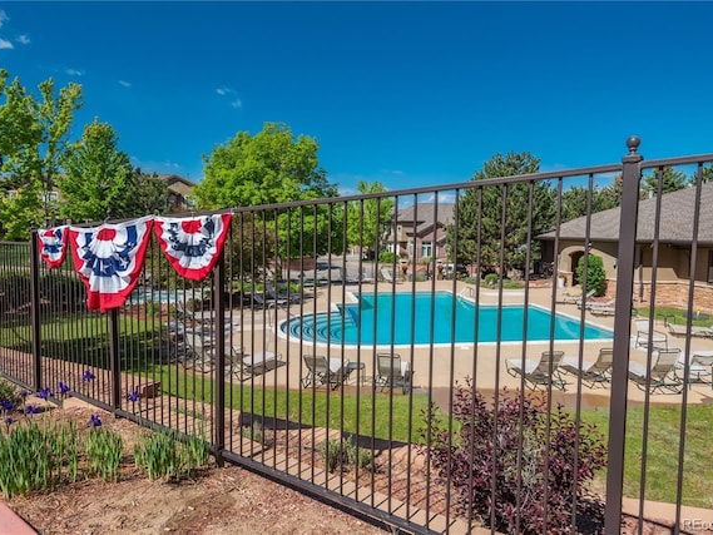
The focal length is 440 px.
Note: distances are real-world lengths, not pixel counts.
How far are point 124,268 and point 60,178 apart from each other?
1908 cm

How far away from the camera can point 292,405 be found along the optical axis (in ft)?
22.2

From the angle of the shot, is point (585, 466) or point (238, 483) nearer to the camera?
point (585, 466)

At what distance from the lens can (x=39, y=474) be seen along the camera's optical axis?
124 inches

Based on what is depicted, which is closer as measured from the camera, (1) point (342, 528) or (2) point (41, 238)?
(1) point (342, 528)

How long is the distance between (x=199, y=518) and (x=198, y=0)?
30.3ft

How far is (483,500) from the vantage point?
283 centimetres

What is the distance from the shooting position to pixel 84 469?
11.5 ft

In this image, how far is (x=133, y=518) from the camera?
2.88 meters

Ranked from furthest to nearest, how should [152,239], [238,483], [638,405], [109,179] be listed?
[109,179], [638,405], [152,239], [238,483]

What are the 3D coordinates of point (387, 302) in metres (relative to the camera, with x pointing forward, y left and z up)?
(20.19, -1.45, -1.62)

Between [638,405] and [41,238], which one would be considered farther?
[638,405]

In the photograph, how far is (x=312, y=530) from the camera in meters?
2.84

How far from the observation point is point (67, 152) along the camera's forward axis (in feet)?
57.4

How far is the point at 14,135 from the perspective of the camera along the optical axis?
13.7 meters

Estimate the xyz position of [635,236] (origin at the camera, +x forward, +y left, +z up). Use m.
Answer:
(1.83, -1.17, 0.13)

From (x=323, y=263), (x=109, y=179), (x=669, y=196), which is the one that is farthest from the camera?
(x=323, y=263)

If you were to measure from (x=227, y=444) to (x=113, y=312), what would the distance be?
182 centimetres

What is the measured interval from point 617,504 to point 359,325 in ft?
5.37

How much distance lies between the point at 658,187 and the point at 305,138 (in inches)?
911

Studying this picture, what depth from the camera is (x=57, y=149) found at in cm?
1673

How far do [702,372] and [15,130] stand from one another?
19174 mm

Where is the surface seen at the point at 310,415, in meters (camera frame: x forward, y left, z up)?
(6.28, 0.66, -2.11)
